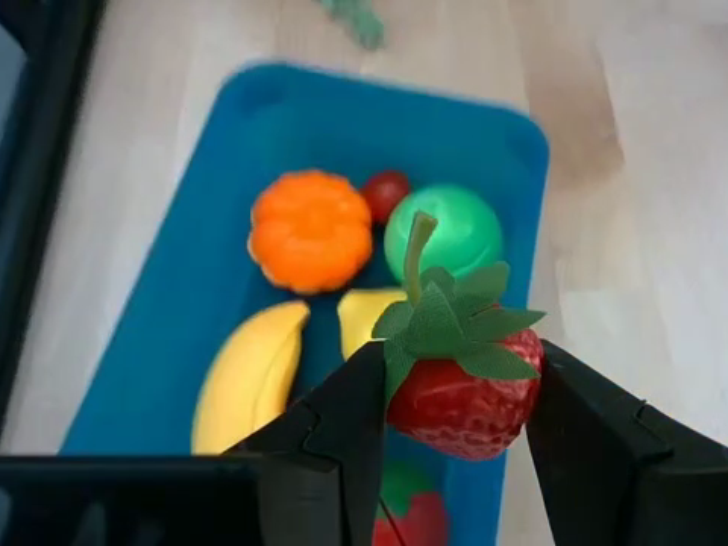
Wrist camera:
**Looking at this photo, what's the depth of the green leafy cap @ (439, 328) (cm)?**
8.6 centimeters

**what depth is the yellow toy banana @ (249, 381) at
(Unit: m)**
0.183 meters

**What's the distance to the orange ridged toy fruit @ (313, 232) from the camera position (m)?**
0.198 meters

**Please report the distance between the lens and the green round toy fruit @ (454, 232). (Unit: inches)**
7.3 inches

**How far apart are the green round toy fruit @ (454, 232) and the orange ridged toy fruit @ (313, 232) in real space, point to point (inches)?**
2.2 inches

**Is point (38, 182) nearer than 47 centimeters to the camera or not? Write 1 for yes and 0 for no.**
1

